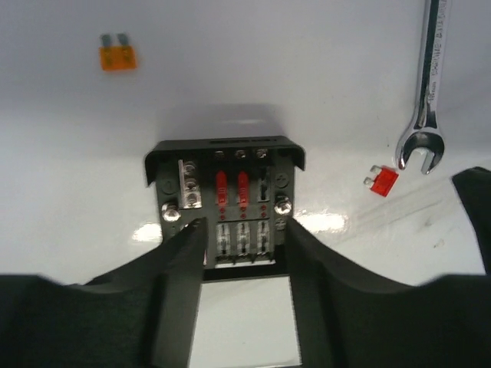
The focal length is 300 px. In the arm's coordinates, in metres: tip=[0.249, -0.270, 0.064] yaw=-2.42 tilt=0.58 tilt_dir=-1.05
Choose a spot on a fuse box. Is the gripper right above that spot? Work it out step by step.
Fuse box: at (234, 182)
Where the gripper would land: (228, 202)
Gap right in the image: about 0.004 m
Gap up in the image: about 0.012 m
Image right, in the arm's axes = (cos(yaw), sin(yaw)) = (cos(-2.42), sin(-2.42)) = (-0.751, -0.661)
Image up, in the arm's axes = (-sin(yaw), cos(yaw)) = (0.661, -0.751)
Move = gap right * image right + gap up * image up = 0.004 * (-0.751, -0.661) + 0.012 * (0.661, -0.751) = (0.005, -0.012) m
Goal = tip + move = (0.249, -0.270) + (0.005, -0.012) = (0.254, -0.282) m
Length of the move = sqrt(0.005^2 + (-0.012)^2) = 0.013 m
Lined up (within 0.02 m)? 0.013 < 0.02, so yes
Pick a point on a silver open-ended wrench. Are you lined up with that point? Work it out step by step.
Silver open-ended wrench: at (422, 134)
Where the gripper would land: (228, 202)
Gap right in the image: about 0.132 m
Gap up in the image: about 0.034 m
Image right, in the arm's axes = (cos(yaw), sin(yaw)) = (cos(-2.42), sin(-2.42)) = (-0.751, -0.661)
Image up, in the arm's axes = (-sin(yaw), cos(yaw)) = (0.661, -0.751)
Move = gap right * image right + gap up * image up = 0.132 * (-0.751, -0.661) + 0.034 * (0.661, -0.751) = (-0.077, -0.113) m
Goal = tip + move = (0.249, -0.270) + (-0.077, -0.113) = (0.172, -0.383) m
Length of the move = sqrt((-0.077)^2 + (-0.113)^2) = 0.137 m
Lined up (within 0.02 m)? 0.137 >= 0.02, so no
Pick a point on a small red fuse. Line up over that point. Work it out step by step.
Small red fuse: at (386, 178)
Where the gripper would land: (228, 202)
Gap right in the image: about 0.113 m
Gap up in the image: about 0.003 m
Image right, in the arm's axes = (cos(yaw), sin(yaw)) = (cos(-2.42), sin(-2.42)) = (-0.751, -0.661)
Image up, in the arm's axes = (-sin(yaw), cos(yaw)) = (0.661, -0.751)
Move = gap right * image right + gap up * image up = 0.113 * (-0.751, -0.661) + 0.003 * (0.661, -0.751) = (-0.083, -0.077) m
Goal = tip + move = (0.249, -0.270) + (-0.083, -0.077) = (0.166, -0.347) m
Length of the move = sqrt((-0.083)^2 + (-0.077)^2) = 0.113 m
Lined up before the move (within 0.02 m)? 0.113 >= 0.02, so no
